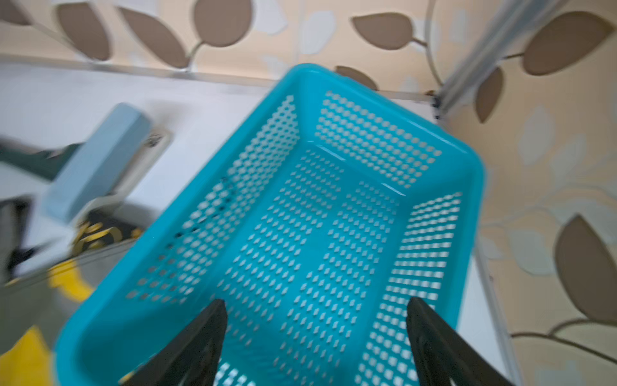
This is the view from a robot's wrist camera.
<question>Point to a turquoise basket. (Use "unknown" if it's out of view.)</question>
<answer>column 366, row 140</answer>
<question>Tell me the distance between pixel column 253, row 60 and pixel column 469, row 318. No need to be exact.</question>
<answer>49cm</answer>
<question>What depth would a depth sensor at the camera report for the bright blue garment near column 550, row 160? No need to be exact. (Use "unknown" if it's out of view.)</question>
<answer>unknown</answer>
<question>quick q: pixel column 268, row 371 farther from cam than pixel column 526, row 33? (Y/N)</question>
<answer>N</answer>
